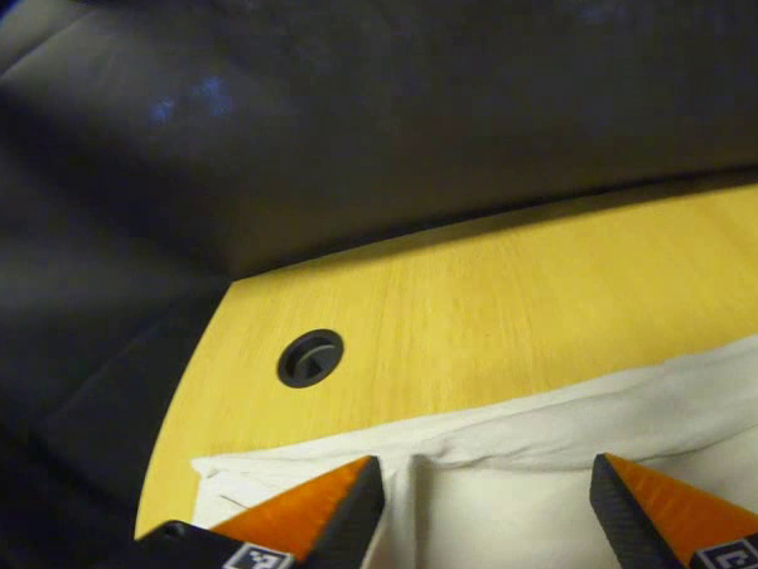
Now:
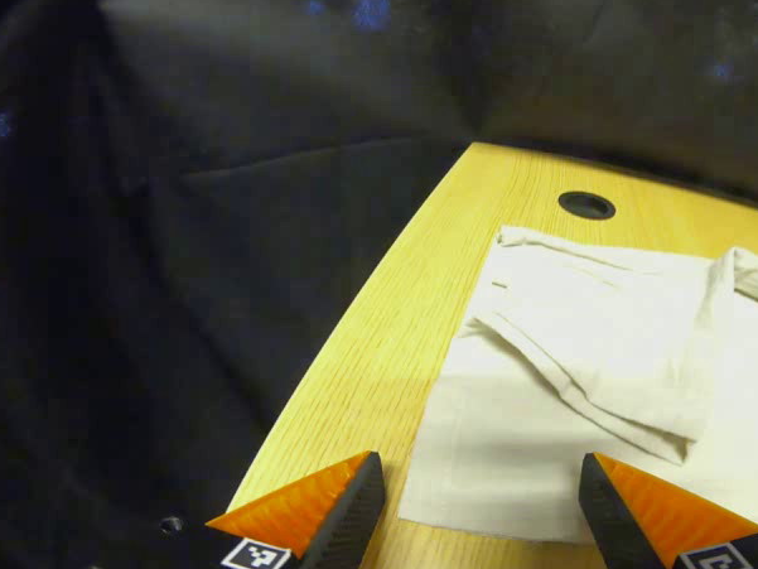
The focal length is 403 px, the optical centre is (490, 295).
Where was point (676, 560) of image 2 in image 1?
on the gripper
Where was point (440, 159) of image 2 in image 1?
[196, 319]
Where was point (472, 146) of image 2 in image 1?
[228, 292]
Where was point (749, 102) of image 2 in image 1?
[467, 81]
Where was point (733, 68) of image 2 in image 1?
[407, 50]
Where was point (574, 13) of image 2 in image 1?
[183, 113]
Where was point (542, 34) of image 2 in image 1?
[177, 154]
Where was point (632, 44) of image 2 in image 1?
[261, 106]
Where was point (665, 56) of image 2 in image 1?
[307, 93]
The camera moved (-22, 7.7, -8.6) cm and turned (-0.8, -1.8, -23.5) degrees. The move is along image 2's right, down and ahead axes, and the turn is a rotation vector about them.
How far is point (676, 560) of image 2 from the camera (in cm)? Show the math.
In image 1: it moves with the camera, so can't triangulate
Depth by eye ≈ 6.9 cm
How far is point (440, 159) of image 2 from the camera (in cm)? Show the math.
In image 1: (196, 319)
Lens distortion: too large to triangulate
Depth by eye ≈ 42.8 cm
